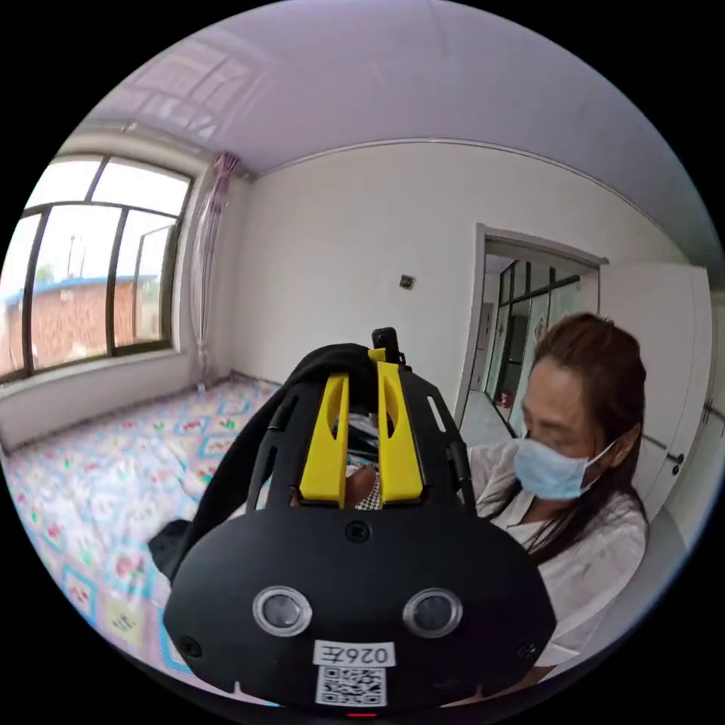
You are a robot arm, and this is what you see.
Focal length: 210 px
Less than 0.7 m from the camera: is that where the surface at 382,205 is? Return a boolean.
Answer: false
Tell me: the surface at 257,306 or the surface at 364,271, which is nearer the camera?
Answer: surface at 364,271
Along the viewing direction, how far away is the surface at 290,190 in m? Digits only.
Answer: 1.39
